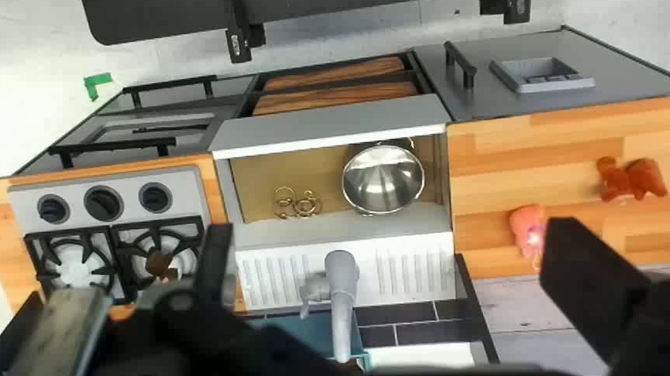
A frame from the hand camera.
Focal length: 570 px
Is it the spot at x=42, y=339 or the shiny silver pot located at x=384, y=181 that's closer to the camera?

The spot at x=42, y=339

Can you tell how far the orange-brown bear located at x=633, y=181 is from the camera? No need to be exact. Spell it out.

Thirty inches

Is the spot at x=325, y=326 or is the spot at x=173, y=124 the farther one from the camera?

The spot at x=173, y=124

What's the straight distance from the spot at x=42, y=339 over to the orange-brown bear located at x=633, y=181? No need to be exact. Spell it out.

Thirty-one inches

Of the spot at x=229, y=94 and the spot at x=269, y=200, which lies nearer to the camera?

The spot at x=269, y=200

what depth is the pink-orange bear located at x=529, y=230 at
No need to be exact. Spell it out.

Thirty-two inches

